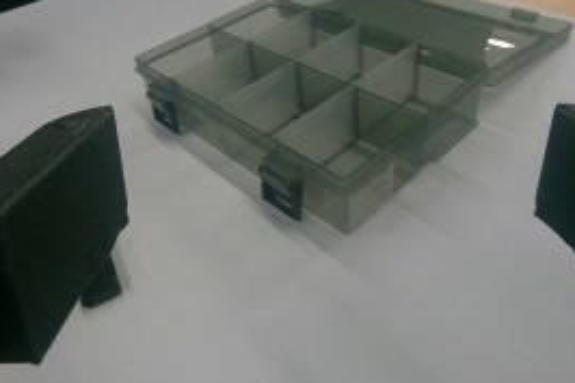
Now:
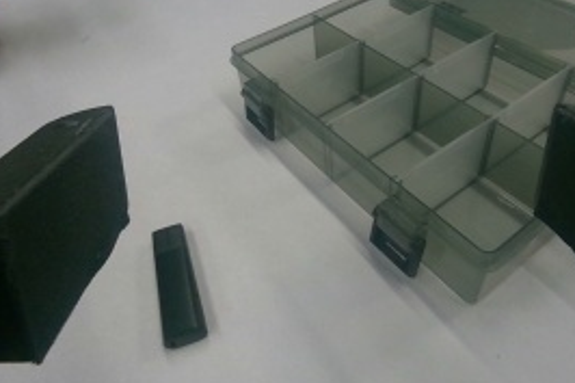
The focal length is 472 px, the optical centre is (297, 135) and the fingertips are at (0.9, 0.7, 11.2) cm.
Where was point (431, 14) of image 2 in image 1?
[310, 16]
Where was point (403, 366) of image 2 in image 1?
[291, 289]
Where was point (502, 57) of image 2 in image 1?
[372, 45]
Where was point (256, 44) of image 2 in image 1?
[158, 53]
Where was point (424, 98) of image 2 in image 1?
[305, 81]
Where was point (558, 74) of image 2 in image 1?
[406, 50]
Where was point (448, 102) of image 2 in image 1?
[330, 85]
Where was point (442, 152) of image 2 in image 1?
[312, 113]
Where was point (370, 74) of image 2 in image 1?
[261, 70]
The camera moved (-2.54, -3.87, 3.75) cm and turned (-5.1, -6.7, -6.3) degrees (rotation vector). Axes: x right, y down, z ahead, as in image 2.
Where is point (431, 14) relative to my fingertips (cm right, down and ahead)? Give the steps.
In image 1: (310, 16)
Lens distortion: small
Without the rotation = (310, 16) rotated by (5.1, 6.7, 6.3) degrees = (383, -26)
Shift in x = 383 - 431 = -48 px
Pixels from centre = 383 - 297 = 86 px
Depth = (focal length * move right - pixels from centre * move ahead) / shift = (472 * (-2.54) - 86 * 3.75) / (-48) = (-1198.88 - 322.5) / (-48) = -1521.38 / (-48) = 31.7 cm
Right of the camera = (x - centre x) * depth / focal length = (431 - 297) * 31.7 / 472 = 9.0 cm
Down from the camera = (y - centre y) * depth / focal length = (14 - 135) * 31.7 / 472 = -8.1 cm
Offset = (right, down, depth) - fingertips = (9.0, -8.1, 31.7) - (0.9, 0.7, 11.2) = (8.1, -8.8, 20.5) cm
Would the fingertips close on that exact spot? no
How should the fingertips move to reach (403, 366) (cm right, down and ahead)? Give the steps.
In image 1: (291, 289)
Lens distortion: small
Without the rotation = (291, 289) rotated by (5.1, 6.7, 6.3) degrees = (331, 246)
Shift in y = 246 - 366 = -120 px
Pixels from centre = 246 - 135 = 111 px
Depth = (focal length * move down - pixels from centre * move ahead) / shift = (472 * (-3.87) - 111 * 3.75) / (-120) = (-1826.64 - 416.25) / (-120) = -2242.89 / (-120) = 18.7 cm
Right of the camera = (x - centre x) * depth / focal length = (403 - 297) * 18.7 / 472 = 4.2 cm
Down from the camera = (y - centre y) * depth / focal length = (366 - 135) * 18.7 / 472 = 9.2 cm
Offset = (right, down, depth) - fingertips = (4.2, 9.2, 18.7) - (0.9, 0.7, 11.2) = (3.3, 8.5, 7.5) cm
Would the fingertips close on that exact spot? no
